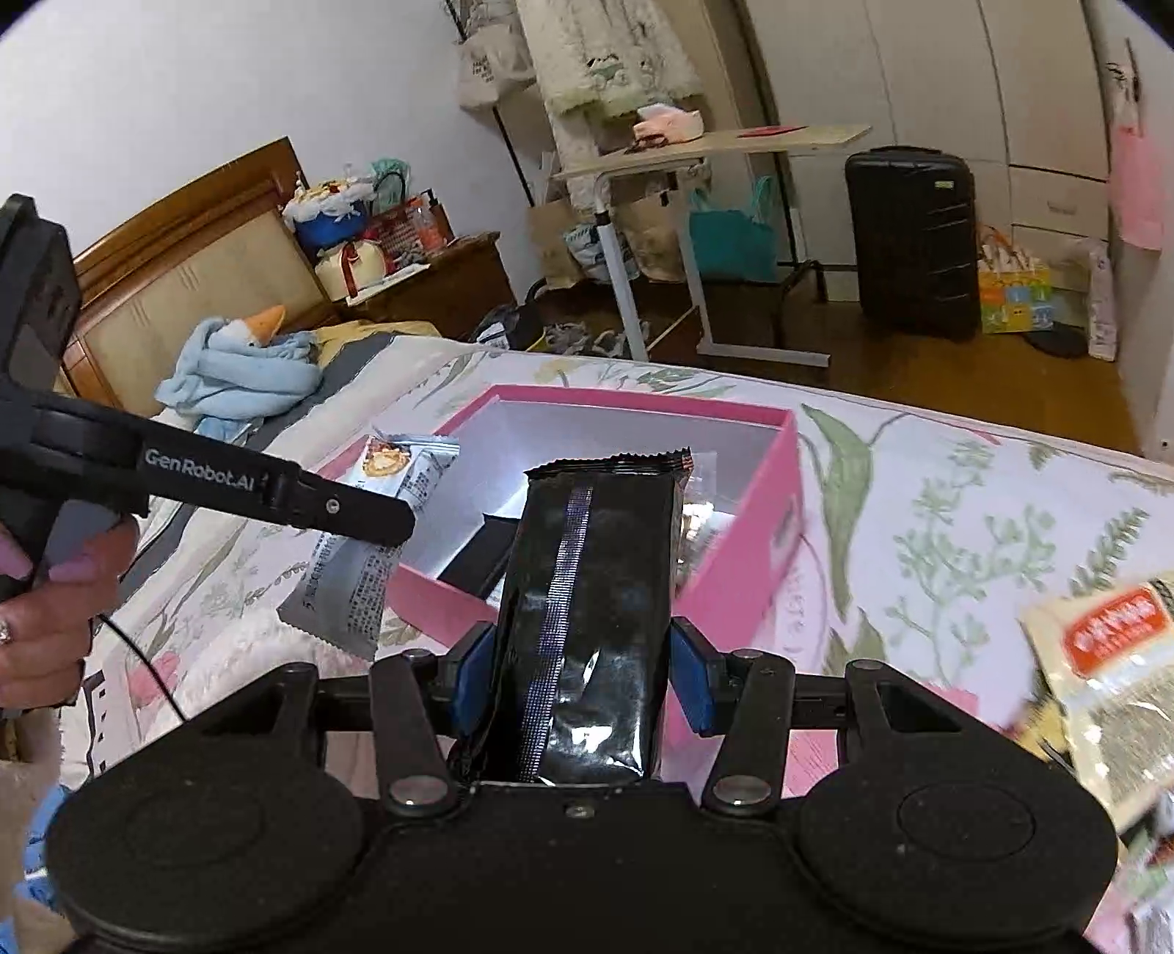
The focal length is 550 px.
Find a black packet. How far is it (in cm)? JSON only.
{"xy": [580, 650], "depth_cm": 13.4}
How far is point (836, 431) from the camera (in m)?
0.45
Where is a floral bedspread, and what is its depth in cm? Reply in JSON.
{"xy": [939, 525], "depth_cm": 33.6}
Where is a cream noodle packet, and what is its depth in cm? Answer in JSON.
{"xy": [336, 601], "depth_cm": 19.4}
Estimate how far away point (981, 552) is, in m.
0.30
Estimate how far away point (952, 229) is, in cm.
102.3
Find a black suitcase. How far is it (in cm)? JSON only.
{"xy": [915, 220], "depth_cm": 107.0}
